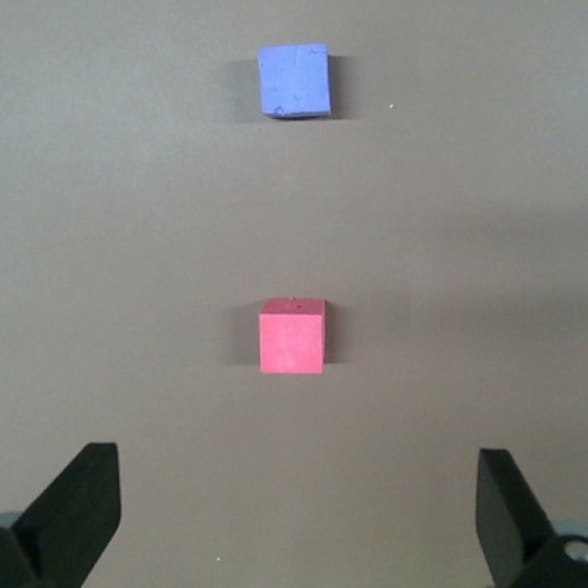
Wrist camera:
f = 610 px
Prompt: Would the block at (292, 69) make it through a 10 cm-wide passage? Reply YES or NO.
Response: YES

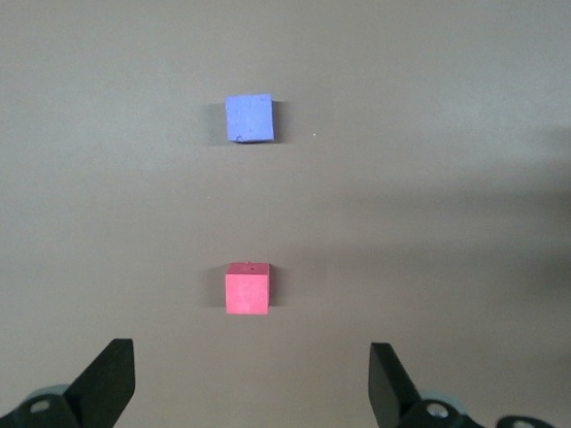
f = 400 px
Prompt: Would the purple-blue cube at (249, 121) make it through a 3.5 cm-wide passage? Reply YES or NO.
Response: NO

